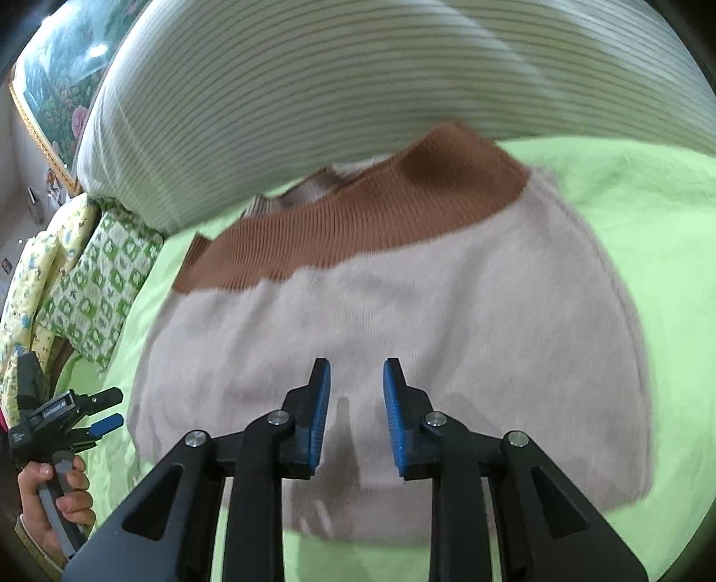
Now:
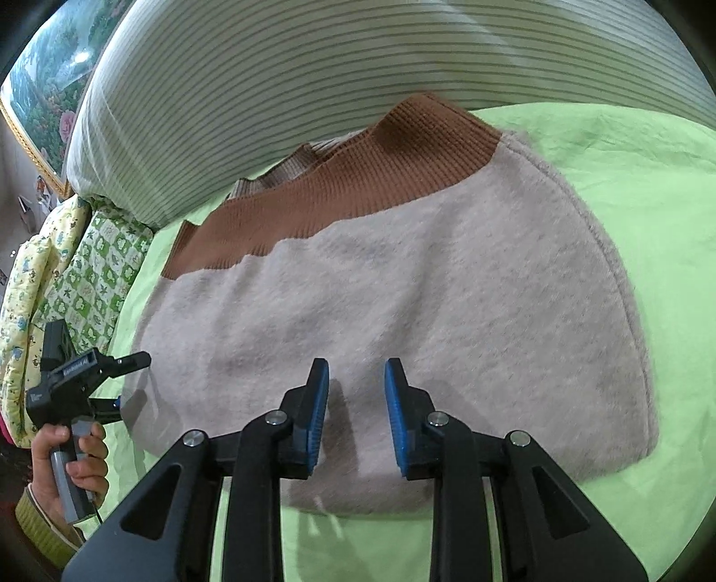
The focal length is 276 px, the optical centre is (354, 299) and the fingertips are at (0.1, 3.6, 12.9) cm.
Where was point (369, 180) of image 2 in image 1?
[393, 210]
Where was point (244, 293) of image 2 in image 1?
[260, 321]
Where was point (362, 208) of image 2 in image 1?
[386, 240]
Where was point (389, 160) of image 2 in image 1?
[416, 192]
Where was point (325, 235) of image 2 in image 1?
[347, 266]
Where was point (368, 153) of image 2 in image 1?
[393, 183]
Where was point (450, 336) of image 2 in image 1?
[471, 388]
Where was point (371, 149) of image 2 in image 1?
[396, 178]
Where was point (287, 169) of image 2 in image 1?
[307, 191]
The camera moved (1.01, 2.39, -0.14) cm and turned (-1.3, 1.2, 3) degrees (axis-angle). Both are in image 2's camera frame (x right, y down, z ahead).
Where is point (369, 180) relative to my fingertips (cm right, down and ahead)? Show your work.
Same point in image 1: (393, 210)
Lens distortion: too large to triangulate
Depth ≈ 19.8 cm
Right of the camera ≈ 1.1 cm
Down from the camera ≈ -9.2 cm
From the fingertips = (right, down, depth) - fingertips = (1.1, -9.2, 19.8) - (0.1, 3.6, 12.9) = (1.0, -12.8, 6.9) cm
Would the fingertips close on that exact spot? no
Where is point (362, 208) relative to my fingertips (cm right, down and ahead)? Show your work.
Same point in image 1: (386, 240)
Lens distortion: too large to triangulate
Depth ≈ 18.7 cm
Right of the camera ≈ 0.5 cm
Down from the camera ≈ -6.4 cm
From the fingertips = (right, down, depth) - fingertips = (0.5, -6.4, 18.7) - (0.1, 3.6, 12.9) = (0.4, -10.0, 5.8) cm
Would the fingertips close on that exact spot? no
